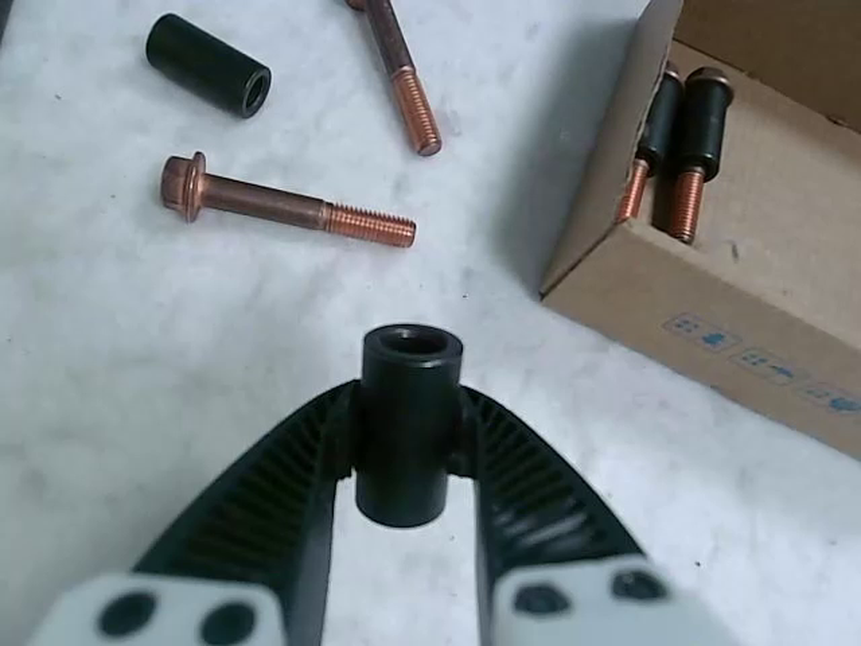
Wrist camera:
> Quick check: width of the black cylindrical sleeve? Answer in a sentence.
It's about 22 millimetres across.
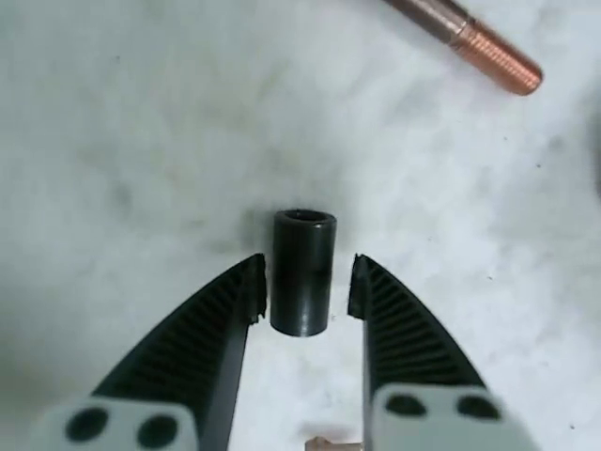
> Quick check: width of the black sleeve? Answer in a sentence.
It's about 17 millimetres across.
